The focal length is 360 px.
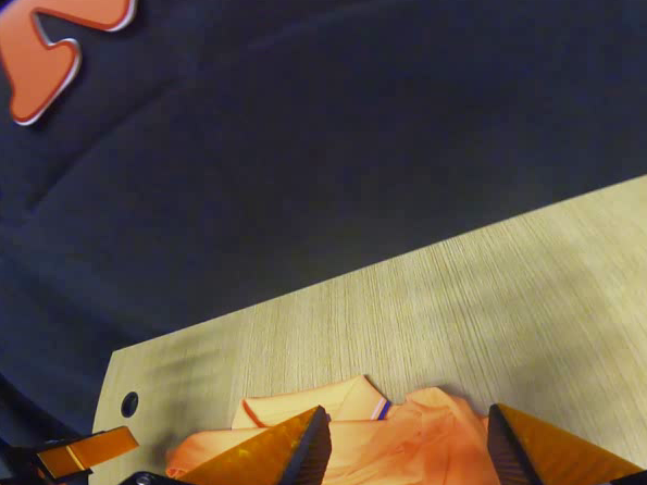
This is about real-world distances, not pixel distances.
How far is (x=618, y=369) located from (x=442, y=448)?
0.495 ft

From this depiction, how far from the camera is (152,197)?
1.061 feet

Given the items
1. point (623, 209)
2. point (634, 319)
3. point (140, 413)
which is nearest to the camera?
point (634, 319)

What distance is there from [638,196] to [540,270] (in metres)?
0.171

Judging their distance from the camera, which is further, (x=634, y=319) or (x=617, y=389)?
(x=634, y=319)

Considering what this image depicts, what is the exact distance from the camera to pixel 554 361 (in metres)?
0.209

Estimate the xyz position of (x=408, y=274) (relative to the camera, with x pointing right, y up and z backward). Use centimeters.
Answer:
(9.0, -3.9, -36.3)

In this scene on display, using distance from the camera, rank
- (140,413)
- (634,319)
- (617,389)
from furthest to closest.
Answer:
(140,413), (634,319), (617,389)

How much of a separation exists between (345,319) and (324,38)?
0.982 ft

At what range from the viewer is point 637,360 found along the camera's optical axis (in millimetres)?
164

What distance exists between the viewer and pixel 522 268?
0.293 metres

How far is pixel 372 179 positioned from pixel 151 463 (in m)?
0.483

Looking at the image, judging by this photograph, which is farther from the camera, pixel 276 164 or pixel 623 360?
pixel 276 164

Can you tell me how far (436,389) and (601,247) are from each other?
0.223 metres

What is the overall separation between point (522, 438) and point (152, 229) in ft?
1.266

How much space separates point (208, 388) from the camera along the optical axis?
388 millimetres

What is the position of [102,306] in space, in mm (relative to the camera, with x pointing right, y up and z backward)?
(-367, -103, -477)

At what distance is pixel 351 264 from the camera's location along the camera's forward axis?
39.7 centimetres

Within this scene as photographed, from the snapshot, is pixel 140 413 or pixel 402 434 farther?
pixel 140 413

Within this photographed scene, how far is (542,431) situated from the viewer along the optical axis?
8.8 cm

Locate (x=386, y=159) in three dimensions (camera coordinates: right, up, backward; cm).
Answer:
(5.2, 8.2, -29.0)

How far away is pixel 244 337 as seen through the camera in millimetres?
424

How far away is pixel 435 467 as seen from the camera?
18.9 cm
